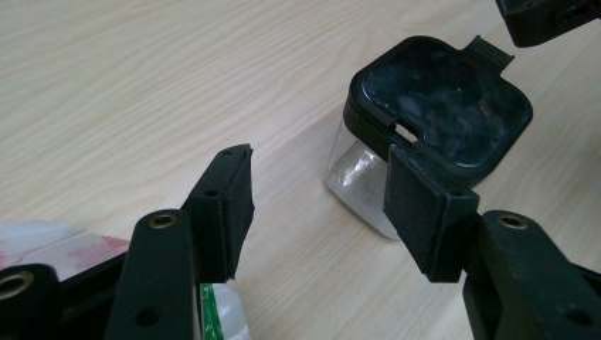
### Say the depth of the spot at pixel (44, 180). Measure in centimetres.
That's 19.5 cm.

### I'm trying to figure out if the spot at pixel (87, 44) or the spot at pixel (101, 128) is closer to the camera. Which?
The nearer one is the spot at pixel (101, 128).

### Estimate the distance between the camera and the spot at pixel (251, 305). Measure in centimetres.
The depth is 17.0 cm.

